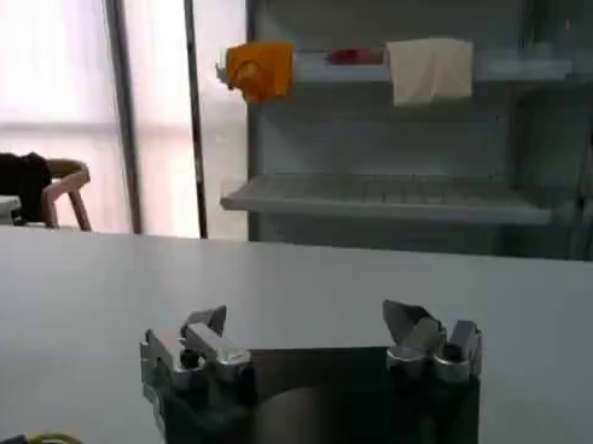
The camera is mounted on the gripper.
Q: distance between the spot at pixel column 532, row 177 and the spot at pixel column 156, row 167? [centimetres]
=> Best guess: 156.0 cm.
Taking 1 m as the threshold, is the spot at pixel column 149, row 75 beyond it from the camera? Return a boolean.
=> true
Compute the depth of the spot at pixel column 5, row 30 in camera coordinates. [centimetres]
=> About 191.1 cm from the camera.
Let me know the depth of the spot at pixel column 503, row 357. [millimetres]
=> It's 336 mm away.
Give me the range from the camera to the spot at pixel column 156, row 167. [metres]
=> Its depth is about 1.910 m.
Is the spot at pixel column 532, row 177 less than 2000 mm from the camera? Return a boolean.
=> true
